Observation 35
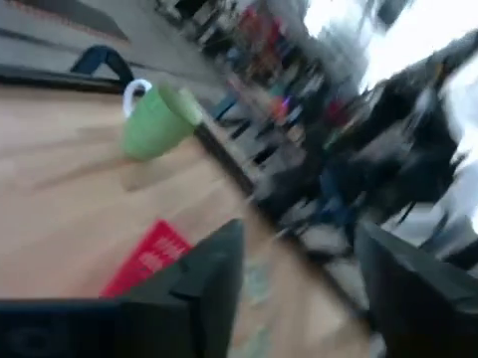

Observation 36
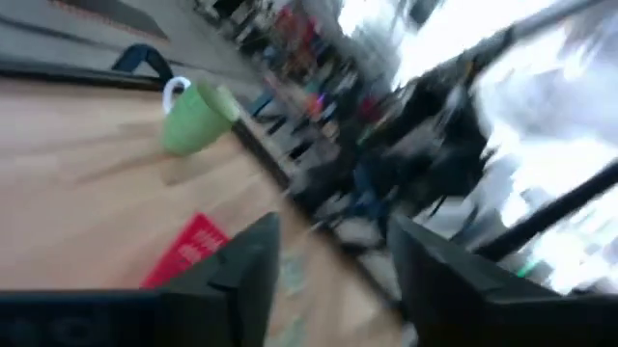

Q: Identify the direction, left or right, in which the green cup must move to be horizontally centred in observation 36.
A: right
